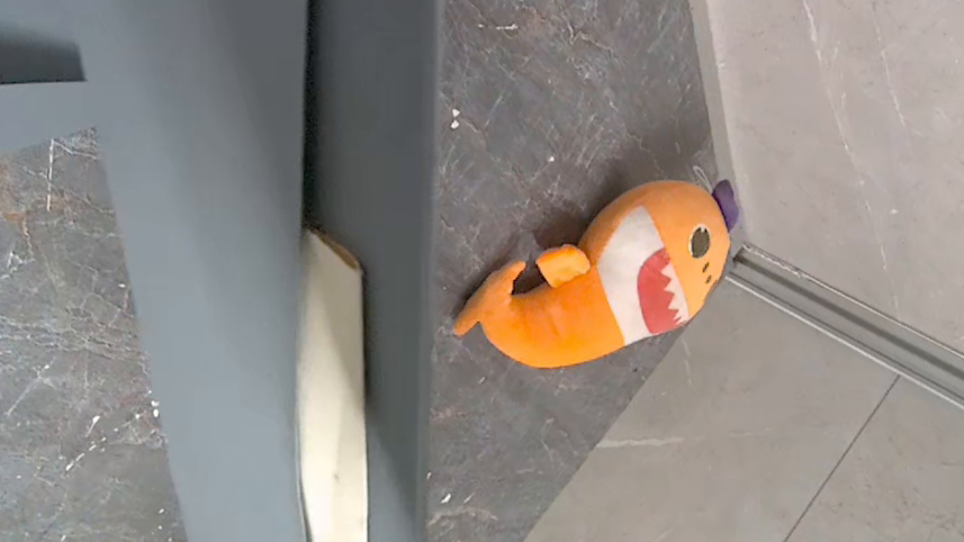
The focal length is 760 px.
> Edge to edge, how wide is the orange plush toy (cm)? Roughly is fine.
approx. 8 centimeters
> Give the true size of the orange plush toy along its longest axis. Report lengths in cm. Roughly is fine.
approx. 21 centimeters
